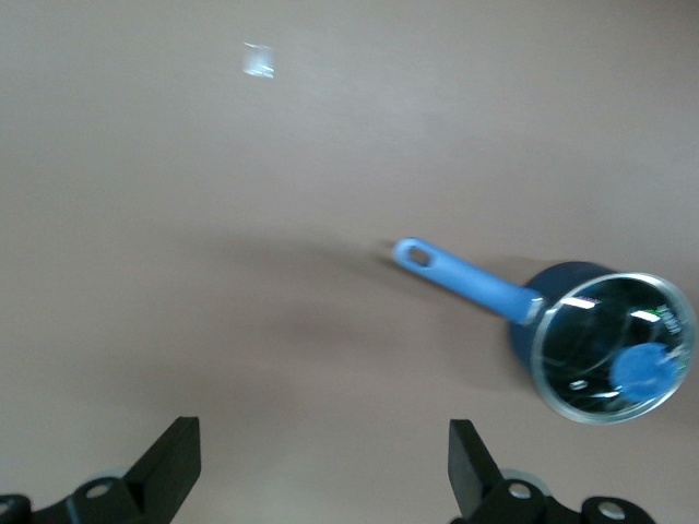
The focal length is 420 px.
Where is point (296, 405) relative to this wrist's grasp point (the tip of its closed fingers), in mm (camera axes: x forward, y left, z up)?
(372, 61, -114)

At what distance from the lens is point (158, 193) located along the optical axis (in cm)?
46.9

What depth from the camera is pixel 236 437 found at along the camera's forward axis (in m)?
0.54

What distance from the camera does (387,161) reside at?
18.52 inches

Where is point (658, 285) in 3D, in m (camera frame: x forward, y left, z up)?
(0.428, -0.311, -0.019)

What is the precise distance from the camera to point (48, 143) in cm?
45.3

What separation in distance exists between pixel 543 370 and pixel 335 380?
24.1 cm

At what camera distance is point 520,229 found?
1.620ft

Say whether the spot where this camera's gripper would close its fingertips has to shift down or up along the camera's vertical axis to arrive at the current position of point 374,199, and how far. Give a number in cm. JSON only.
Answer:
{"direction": "up", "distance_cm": 13.9}

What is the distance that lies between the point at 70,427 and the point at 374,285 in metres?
0.43

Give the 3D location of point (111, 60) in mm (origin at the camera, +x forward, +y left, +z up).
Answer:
(436, 250, 214)

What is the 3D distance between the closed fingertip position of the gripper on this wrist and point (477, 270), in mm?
291

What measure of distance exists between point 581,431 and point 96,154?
0.69 meters

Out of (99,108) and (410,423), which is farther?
(410,423)

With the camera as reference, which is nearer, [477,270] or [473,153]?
[477,270]

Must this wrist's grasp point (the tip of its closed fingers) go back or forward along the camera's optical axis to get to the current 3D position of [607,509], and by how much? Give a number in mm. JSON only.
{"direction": "back", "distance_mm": 70}

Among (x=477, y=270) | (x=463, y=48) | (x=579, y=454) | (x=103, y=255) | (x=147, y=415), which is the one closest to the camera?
(x=477, y=270)

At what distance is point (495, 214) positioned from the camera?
1.603 feet

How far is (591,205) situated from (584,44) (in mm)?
175

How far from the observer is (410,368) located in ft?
1.74

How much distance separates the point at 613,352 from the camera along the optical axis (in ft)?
1.48

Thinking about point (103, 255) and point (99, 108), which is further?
point (103, 255)

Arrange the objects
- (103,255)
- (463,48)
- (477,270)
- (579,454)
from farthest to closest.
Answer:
(579,454) → (103,255) → (463,48) → (477,270)

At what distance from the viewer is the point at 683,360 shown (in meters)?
0.44

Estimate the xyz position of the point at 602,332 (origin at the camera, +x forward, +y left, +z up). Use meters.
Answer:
(0.455, -0.270, -0.071)

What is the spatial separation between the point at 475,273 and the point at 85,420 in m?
0.51

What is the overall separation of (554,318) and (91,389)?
1.805 ft
